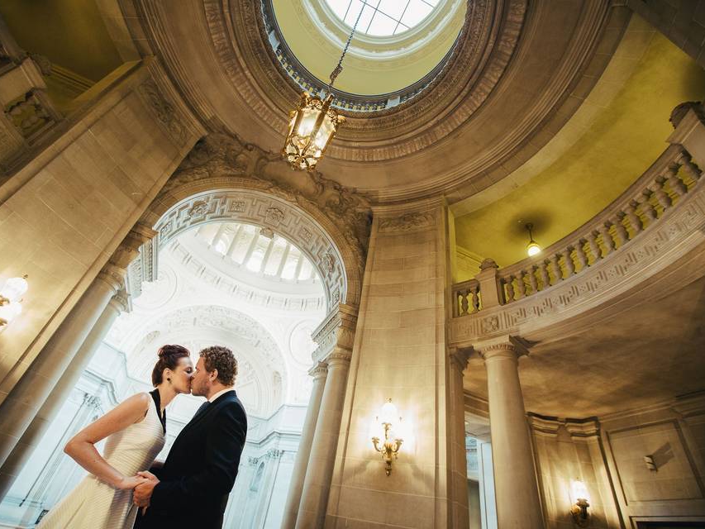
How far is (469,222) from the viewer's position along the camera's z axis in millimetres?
10067

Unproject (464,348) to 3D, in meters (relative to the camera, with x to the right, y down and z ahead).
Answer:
(1.93, 1.45, 6.60)

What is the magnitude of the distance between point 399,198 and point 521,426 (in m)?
5.79

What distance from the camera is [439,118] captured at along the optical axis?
341 inches

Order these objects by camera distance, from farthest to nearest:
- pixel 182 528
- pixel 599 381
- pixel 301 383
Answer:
pixel 301 383, pixel 599 381, pixel 182 528

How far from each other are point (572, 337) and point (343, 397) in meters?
4.01

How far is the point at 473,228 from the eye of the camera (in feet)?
33.4

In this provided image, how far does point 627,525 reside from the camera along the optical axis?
7056 mm

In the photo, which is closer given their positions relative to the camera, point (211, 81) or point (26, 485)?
point (211, 81)

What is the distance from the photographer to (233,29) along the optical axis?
7675 mm

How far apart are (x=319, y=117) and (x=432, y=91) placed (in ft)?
14.8

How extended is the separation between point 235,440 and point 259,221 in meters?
7.67

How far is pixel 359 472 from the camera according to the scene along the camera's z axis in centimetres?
577

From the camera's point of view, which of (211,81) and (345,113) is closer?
(211,81)

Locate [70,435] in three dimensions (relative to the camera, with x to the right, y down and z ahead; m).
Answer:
(-9.99, 6.04, 12.99)

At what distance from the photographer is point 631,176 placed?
8.44 m

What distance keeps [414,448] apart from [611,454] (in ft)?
15.7

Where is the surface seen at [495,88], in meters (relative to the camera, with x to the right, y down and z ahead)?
(2.93, -3.61, 7.87)

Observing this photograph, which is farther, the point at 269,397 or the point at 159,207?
the point at 269,397

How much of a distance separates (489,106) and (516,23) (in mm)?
1499

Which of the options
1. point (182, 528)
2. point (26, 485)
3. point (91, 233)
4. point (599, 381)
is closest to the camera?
point (182, 528)

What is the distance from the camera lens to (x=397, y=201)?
9509 mm

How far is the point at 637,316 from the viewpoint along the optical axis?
5362 millimetres
